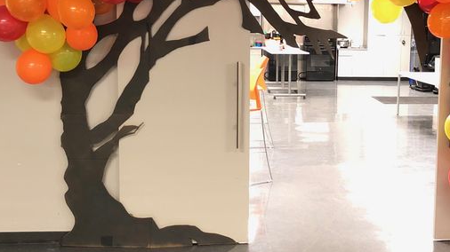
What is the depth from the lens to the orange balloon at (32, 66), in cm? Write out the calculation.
Edges: (15, 67), (52, 67)
True span parallel to the image plane: about 21.9 cm
Span in pixels = 52 - 15 = 37 px
Focal length: about 650 px
Distance from the camera = focal length * true span / span in pixels = 650 * 21.9 / 37 = 384.7 cm
